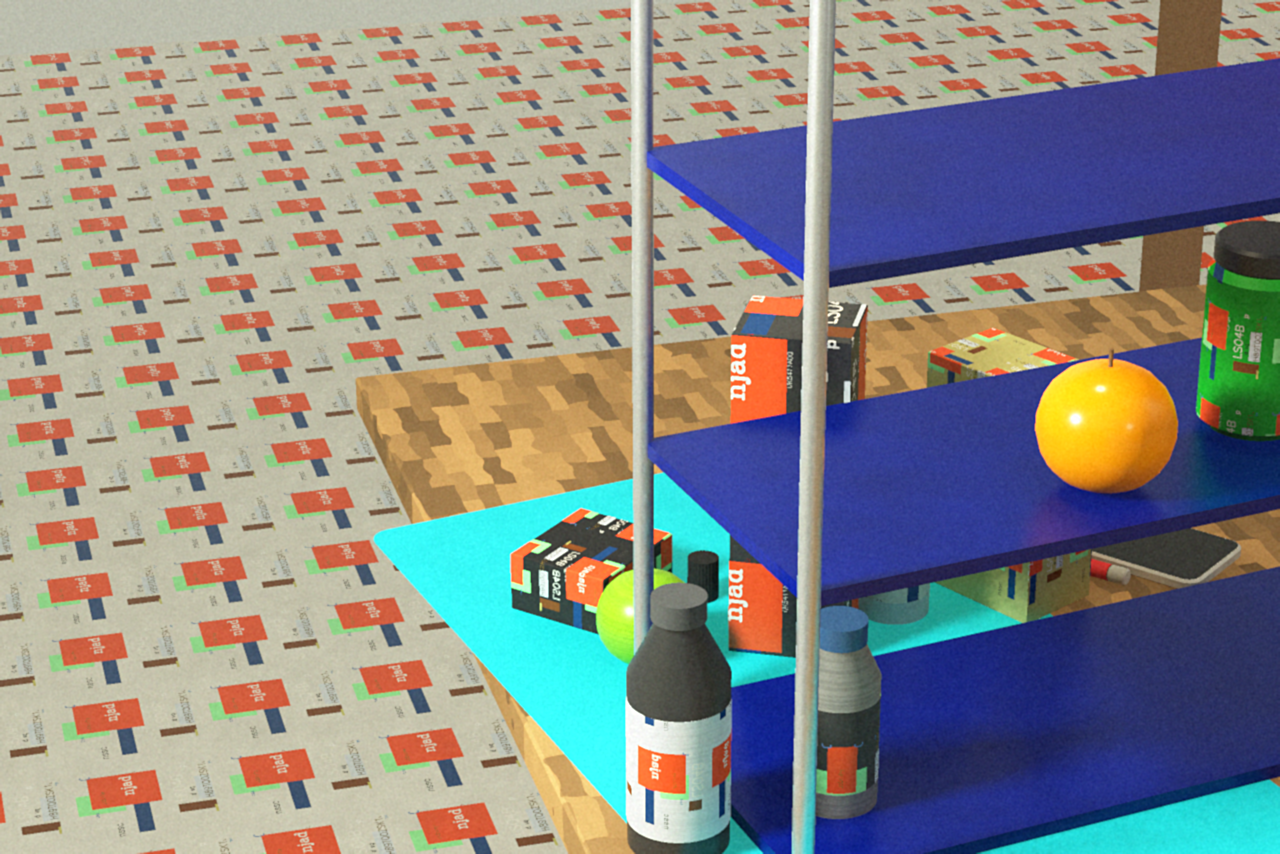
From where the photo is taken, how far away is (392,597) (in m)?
3.711

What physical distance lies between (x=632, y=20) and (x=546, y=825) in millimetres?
1824

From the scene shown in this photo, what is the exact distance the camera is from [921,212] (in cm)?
144.1

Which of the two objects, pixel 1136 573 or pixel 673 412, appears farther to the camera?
pixel 673 412

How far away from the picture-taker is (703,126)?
217.31 inches

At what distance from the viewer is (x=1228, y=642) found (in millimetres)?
1746

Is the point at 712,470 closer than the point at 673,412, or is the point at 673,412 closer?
the point at 712,470

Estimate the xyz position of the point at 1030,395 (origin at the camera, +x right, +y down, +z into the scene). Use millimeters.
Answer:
(228, -18, 1662)

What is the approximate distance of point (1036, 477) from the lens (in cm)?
155.8

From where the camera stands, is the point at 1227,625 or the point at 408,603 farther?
the point at 408,603

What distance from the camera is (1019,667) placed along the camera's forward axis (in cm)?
171.8

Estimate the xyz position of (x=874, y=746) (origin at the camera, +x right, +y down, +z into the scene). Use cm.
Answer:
(12.8, 17.4, 155.5)

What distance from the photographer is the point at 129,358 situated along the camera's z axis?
14.621 ft

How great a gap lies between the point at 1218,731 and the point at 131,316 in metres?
3.210

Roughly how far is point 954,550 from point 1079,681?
0.261m

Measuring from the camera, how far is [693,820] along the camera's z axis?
1523 millimetres

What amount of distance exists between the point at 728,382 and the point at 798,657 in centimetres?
71.8
